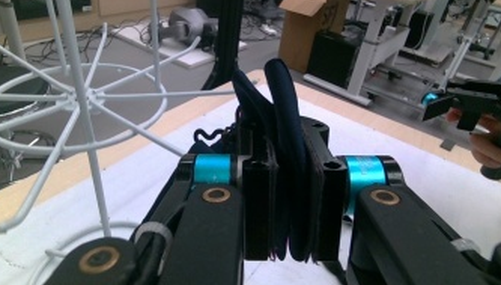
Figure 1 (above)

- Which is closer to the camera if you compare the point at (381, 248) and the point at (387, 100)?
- The point at (381, 248)
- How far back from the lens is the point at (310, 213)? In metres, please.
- 0.09 meters
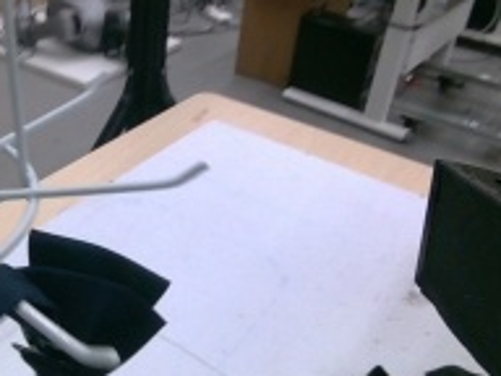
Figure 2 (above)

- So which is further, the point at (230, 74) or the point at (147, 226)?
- The point at (230, 74)
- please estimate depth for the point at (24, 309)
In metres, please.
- 0.17 meters
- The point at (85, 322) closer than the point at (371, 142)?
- Yep
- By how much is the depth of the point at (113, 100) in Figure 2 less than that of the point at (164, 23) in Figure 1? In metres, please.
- 0.38 meters
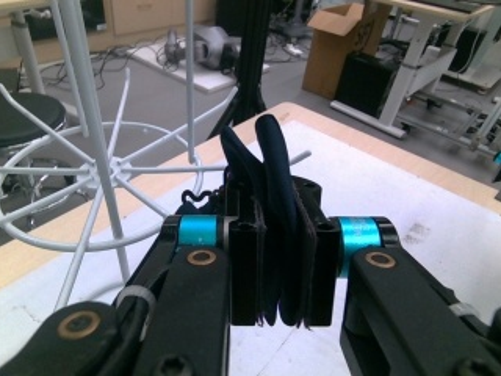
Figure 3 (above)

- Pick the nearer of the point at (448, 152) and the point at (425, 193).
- The point at (425, 193)
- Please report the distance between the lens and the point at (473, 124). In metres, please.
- 2.20 meters
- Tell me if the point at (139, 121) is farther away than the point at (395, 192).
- Yep
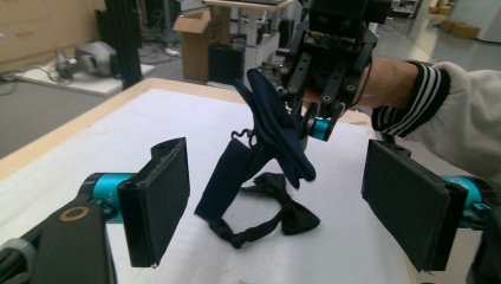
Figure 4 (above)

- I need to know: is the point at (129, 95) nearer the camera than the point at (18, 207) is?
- Nope
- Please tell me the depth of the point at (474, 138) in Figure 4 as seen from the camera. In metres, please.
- 0.28 meters
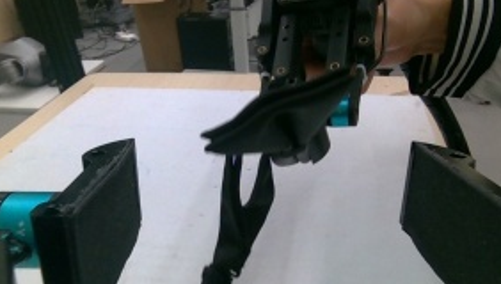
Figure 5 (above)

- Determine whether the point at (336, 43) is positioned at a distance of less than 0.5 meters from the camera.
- Yep
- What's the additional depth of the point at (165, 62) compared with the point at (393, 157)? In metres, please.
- 1.95 meters
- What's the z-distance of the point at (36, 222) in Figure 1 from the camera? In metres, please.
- 0.36 meters
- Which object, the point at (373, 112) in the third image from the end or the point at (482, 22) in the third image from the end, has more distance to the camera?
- The point at (482, 22) in the third image from the end
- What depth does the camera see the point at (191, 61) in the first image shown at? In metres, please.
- 2.31 meters
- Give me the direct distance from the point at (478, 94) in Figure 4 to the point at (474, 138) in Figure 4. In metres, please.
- 0.05 meters
